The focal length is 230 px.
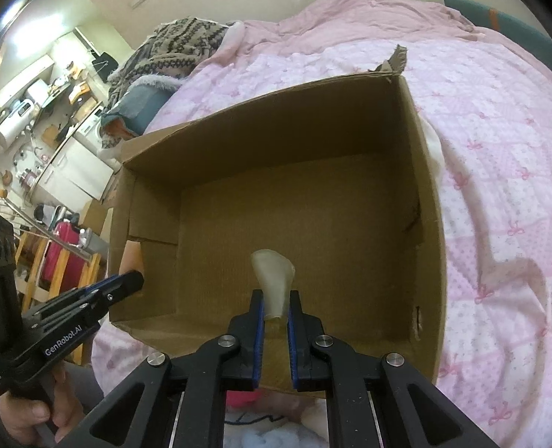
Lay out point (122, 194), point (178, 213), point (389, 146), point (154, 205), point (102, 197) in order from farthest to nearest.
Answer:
1. point (102, 197)
2. point (178, 213)
3. point (154, 205)
4. point (122, 194)
5. point (389, 146)

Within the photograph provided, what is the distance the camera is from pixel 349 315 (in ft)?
0.590

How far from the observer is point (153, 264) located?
0.247 metres

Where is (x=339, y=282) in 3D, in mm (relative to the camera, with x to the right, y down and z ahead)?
(56, 51, 192)

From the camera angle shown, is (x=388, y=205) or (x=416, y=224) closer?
(x=416, y=224)

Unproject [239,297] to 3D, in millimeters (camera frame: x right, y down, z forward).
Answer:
(-39, 77, 229)

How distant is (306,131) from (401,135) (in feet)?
0.252

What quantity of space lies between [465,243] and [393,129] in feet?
0.453

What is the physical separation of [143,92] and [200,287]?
0.573 metres

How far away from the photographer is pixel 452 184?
0.203 m

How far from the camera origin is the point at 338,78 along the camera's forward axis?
0.118 metres

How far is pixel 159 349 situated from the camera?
13.9cm

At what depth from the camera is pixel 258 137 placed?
187 mm

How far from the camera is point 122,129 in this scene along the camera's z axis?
1.441 feet

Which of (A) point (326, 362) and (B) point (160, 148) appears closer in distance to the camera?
(A) point (326, 362)

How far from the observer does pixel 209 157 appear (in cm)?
22.0

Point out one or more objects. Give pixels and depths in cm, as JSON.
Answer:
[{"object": "box", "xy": [423, 191], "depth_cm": 10.3}]

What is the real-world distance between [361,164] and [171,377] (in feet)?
0.711
